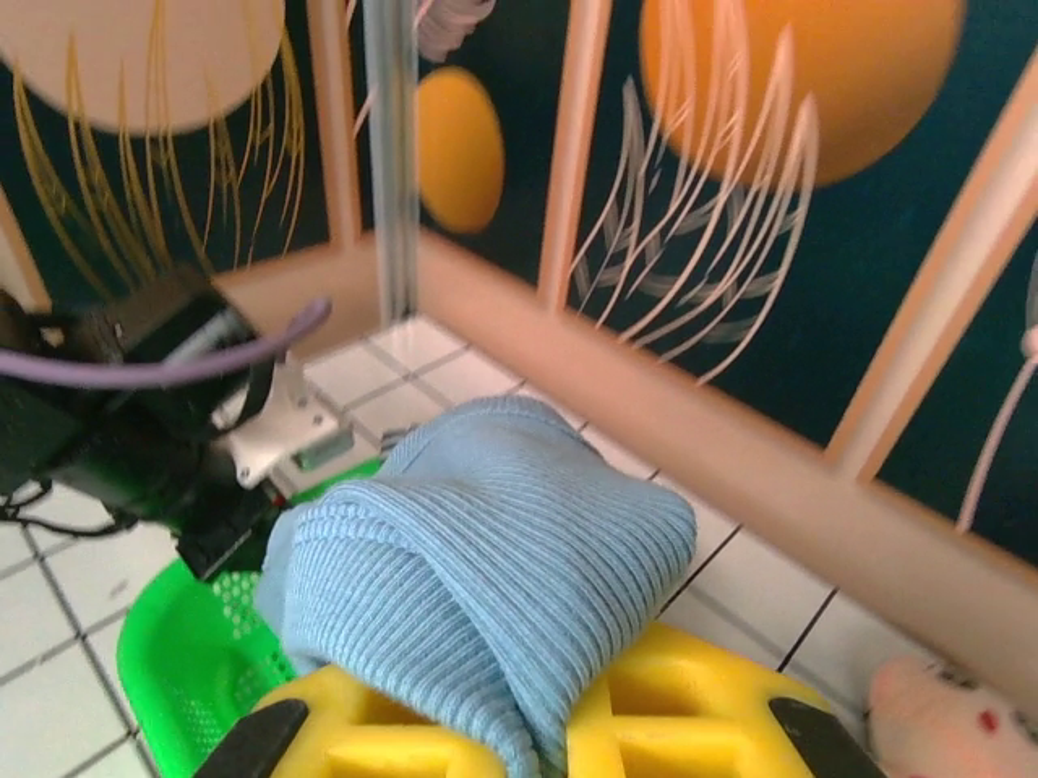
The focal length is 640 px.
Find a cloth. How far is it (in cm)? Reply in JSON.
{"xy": [474, 582], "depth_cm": 6.7}
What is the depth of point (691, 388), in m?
0.632
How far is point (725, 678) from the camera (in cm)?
6.6
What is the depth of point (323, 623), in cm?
7.1
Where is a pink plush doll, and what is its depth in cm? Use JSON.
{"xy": [938, 725], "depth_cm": 40.8}
